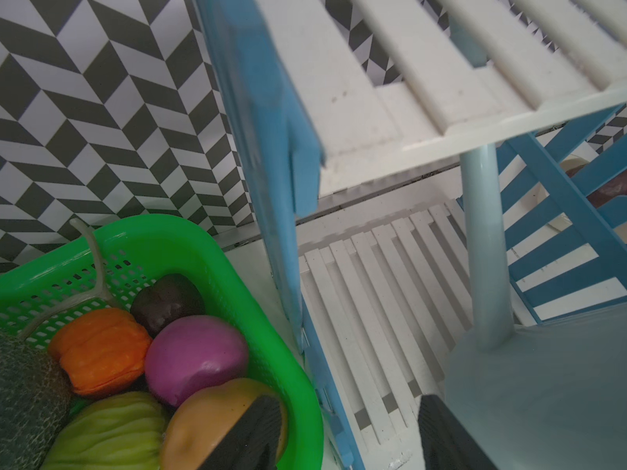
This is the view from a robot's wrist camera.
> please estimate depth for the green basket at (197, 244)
~9.8 inches
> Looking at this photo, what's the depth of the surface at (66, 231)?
~10.3 inches
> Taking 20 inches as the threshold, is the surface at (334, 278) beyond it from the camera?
no
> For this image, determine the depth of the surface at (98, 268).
~9.4 inches
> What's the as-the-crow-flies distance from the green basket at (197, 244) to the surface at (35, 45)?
~5.9 inches
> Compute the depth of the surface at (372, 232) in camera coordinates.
~14.0 inches
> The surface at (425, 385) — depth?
~11.1 inches
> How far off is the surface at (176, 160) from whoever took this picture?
~9.9 inches
